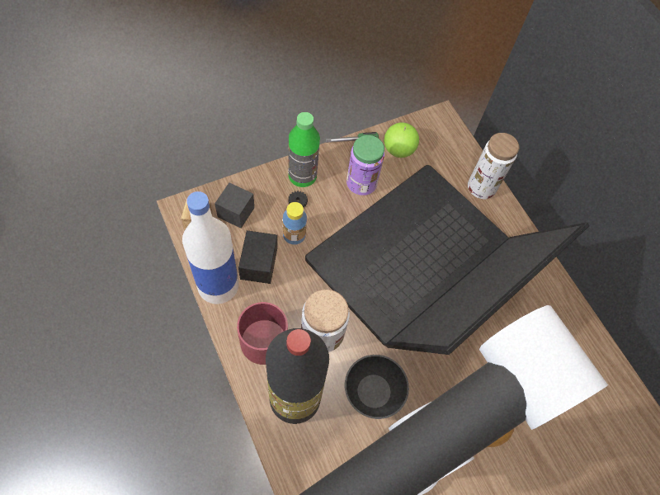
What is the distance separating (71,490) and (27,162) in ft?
3.45

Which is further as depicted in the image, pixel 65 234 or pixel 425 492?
pixel 65 234

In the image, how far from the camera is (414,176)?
49.58 inches

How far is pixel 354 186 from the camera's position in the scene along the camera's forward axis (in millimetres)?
1220

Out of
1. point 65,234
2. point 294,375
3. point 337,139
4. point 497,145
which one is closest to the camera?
point 294,375

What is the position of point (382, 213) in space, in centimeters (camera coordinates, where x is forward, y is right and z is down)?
(121.4, 10.4, -6.8)

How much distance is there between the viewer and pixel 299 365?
31.37 inches

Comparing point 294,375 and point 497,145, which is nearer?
point 294,375

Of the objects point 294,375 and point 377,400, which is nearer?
point 294,375

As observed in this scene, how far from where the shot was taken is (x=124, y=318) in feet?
5.87

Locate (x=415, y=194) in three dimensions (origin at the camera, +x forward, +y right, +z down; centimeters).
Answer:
(123.9, 17.3, -10.8)

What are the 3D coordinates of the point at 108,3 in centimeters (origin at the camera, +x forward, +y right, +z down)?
(235.0, -85.1, -93.7)

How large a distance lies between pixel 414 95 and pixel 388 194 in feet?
3.68

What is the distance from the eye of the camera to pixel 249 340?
1.09 metres

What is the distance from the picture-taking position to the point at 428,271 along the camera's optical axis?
3.810ft

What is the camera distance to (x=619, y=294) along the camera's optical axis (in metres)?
1.30

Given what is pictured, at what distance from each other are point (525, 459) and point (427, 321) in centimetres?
28.1

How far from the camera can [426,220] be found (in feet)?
3.98

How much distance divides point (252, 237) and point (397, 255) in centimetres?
27.7

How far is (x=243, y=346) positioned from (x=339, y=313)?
0.17 meters

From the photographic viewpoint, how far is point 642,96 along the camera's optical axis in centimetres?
105.6

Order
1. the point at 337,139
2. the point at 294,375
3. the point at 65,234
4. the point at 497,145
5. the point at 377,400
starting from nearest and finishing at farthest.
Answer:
the point at 294,375 < the point at 377,400 < the point at 497,145 < the point at 337,139 < the point at 65,234

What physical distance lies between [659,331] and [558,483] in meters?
0.42
